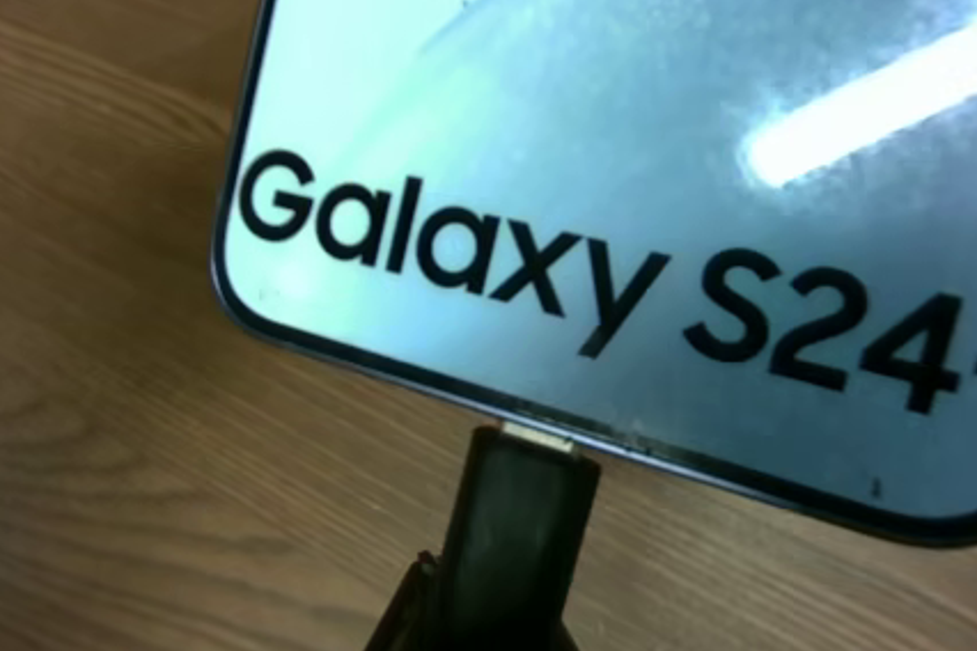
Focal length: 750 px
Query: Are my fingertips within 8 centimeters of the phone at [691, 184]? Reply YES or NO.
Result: YES
